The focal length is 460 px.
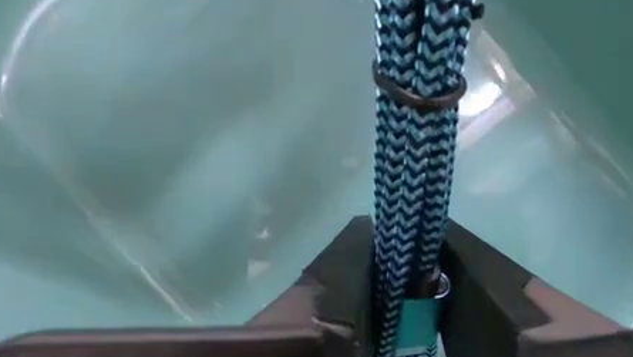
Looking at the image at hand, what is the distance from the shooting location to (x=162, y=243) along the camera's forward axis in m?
0.13

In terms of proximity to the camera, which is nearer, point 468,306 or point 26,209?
point 468,306

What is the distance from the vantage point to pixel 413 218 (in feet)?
0.23

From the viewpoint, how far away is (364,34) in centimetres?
12.5

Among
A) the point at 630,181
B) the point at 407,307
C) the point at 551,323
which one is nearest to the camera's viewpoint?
the point at 551,323

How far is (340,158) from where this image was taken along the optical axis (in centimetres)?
12.5

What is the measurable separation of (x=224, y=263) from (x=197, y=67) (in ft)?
0.17

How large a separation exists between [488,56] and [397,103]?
76mm

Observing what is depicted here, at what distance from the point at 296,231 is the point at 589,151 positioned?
0.09 m

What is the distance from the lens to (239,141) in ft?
0.41

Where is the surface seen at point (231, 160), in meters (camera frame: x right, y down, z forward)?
(-0.022, -0.005, 0.127)

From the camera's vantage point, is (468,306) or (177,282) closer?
(468,306)

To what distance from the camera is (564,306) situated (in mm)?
62

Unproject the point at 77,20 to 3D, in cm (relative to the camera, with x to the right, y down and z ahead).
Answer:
(-6.2, -4.2, 12.7)

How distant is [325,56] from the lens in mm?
125

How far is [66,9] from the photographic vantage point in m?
0.13

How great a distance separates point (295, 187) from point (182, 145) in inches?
1.25

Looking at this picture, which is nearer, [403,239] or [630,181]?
[403,239]

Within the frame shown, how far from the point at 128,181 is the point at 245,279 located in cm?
4.0

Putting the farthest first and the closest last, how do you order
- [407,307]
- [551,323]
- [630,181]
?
[630,181] > [407,307] > [551,323]

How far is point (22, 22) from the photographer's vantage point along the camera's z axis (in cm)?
12.8

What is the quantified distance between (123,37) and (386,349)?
103 mm

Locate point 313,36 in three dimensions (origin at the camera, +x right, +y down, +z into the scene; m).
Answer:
(0.000, -0.039, 0.125)
